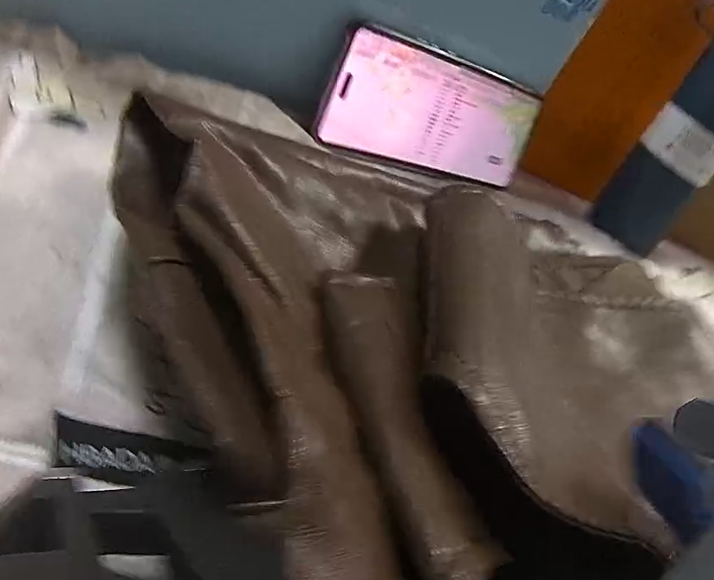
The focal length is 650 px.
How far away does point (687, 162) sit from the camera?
1.409 ft

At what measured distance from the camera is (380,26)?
337 mm

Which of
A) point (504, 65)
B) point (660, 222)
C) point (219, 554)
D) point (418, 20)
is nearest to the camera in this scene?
point (219, 554)

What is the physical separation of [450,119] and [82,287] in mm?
267

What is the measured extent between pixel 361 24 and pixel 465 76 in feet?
0.267

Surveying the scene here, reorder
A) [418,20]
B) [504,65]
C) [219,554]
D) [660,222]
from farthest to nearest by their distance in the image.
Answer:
[660,222] > [504,65] > [418,20] > [219,554]

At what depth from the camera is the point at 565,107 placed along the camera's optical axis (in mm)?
483

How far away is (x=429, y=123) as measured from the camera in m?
0.375

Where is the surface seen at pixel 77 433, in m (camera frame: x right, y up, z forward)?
(-0.067, -0.033, 0.140)

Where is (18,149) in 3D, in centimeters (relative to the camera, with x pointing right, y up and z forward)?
(-12.0, 4.7, 19.9)

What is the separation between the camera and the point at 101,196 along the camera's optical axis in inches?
8.25

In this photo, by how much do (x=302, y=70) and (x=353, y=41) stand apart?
32 mm

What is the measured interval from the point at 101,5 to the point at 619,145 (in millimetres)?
416

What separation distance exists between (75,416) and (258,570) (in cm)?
9.0

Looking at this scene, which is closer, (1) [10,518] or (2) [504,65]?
(1) [10,518]

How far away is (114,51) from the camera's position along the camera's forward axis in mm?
289

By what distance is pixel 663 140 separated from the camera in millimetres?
436

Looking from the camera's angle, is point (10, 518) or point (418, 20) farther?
point (418, 20)

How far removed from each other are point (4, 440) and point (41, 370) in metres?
0.024

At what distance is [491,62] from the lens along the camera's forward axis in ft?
1.263

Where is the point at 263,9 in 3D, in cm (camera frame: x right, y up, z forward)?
(-5.2, 14.1, 30.6)

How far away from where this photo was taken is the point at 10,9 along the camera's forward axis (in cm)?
25.0
